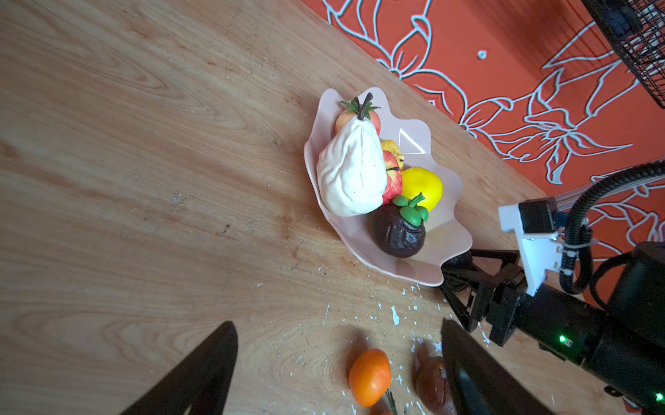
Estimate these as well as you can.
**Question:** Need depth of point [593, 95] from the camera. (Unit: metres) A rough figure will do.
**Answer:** Depth: 0.52 m.

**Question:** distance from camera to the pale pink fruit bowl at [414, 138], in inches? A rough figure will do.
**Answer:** 14 in, roughly.

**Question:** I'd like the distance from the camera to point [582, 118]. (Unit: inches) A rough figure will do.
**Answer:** The camera is 22 in from point [582, 118].

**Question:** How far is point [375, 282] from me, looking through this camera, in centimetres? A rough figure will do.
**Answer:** Approximately 28 cm.

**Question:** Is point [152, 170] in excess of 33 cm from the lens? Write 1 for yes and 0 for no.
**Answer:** 0

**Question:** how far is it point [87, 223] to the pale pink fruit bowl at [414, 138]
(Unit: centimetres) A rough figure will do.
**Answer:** I'd say 38 cm.

